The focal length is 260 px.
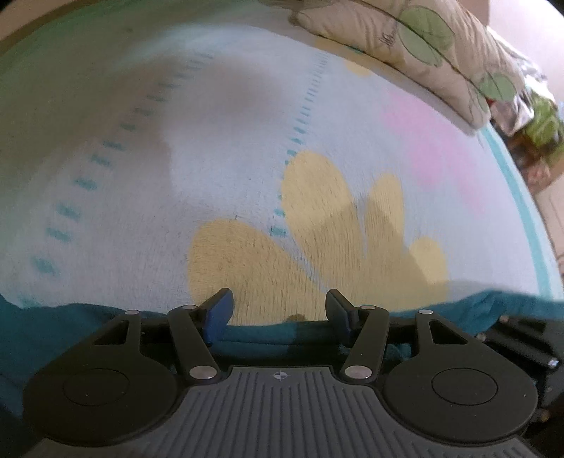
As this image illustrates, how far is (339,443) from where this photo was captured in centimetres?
4.0

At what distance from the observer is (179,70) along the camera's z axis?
0.265 metres

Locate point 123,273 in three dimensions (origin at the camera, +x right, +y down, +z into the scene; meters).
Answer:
(-0.103, 0.022, 0.150)

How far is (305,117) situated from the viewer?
284mm

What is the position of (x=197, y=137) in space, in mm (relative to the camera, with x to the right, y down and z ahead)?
(-78, -94, 224)

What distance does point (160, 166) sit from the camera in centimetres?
19.9

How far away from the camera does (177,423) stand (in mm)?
44

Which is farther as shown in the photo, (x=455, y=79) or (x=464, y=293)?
(x=455, y=79)

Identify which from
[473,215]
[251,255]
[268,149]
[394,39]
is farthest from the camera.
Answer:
[394,39]

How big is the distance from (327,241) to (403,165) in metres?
0.181

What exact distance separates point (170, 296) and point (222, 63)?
30.8 cm

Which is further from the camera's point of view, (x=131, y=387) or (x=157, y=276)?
(x=157, y=276)

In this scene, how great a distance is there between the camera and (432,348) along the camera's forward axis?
0.219 ft

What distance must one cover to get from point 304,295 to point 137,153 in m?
0.182

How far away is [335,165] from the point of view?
263 millimetres

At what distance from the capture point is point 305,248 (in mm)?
202

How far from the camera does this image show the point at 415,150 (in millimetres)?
334

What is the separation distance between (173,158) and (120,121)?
8.2cm

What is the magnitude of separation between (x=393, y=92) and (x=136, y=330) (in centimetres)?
53.0

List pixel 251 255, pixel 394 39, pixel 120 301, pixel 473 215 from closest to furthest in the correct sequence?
pixel 120 301 → pixel 251 255 → pixel 473 215 → pixel 394 39

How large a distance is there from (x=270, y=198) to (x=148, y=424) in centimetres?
19.0

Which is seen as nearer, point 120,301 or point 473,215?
point 120,301

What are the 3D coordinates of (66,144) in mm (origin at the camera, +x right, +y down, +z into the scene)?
(-205, -91, 177)
